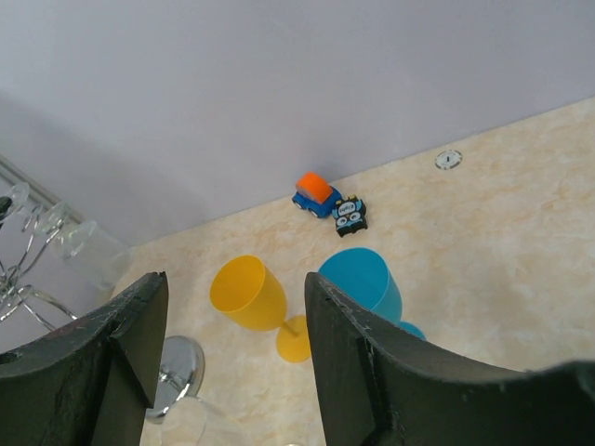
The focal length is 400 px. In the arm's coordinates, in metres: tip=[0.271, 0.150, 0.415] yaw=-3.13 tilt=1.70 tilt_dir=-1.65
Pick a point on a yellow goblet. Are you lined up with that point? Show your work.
Yellow goblet: pixel (244, 308)
Going straight down, the gripper lands: below the image
Error right in the image ≈ -0.141 m
Error up in the image ≈ 0.197 m
Image right, in the arm's axes = (cos(yaw), sin(yaw)) = (cos(-3.13), sin(-3.13)) = (-1.000, -0.012)
Image up, in the arm's axes = (-sin(yaw), cos(yaw)) = (0.012, -1.000)
Move = error right × image right + error up × image up = -0.141 × (-1.000, -0.012) + 0.197 × (0.012, -1.000) = (0.143, -0.195) m
Target = tip + move = (0.271, 0.150) + (0.143, -0.195) = (0.414, -0.045) m
Length of the move = √(0.143² + (-0.195)²) = 0.242 m
Lined up (within 0.02 m)? 0.242 ≥ 0.02, so no
